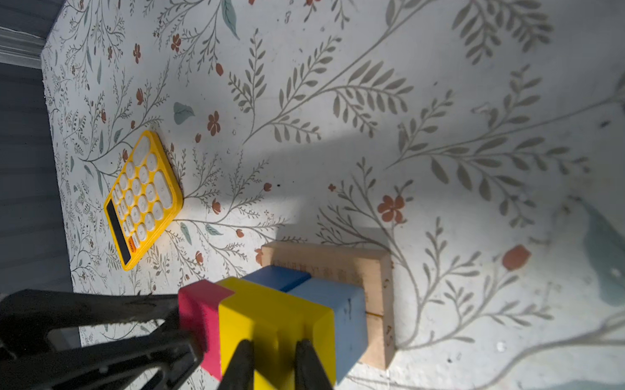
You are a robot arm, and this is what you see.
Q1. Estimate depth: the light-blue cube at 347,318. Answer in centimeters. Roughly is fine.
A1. 12 centimeters from the camera.

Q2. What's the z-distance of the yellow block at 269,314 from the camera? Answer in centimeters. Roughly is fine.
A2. Around 10 centimeters.

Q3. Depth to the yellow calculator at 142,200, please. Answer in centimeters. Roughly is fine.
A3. I'd estimate 26 centimeters.

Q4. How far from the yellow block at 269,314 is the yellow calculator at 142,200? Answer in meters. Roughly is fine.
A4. roughly 0.22 meters

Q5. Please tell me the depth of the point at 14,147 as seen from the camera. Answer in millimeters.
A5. It's roughly 479 millimeters from the lens.

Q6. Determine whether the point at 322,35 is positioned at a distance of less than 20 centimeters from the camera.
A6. yes

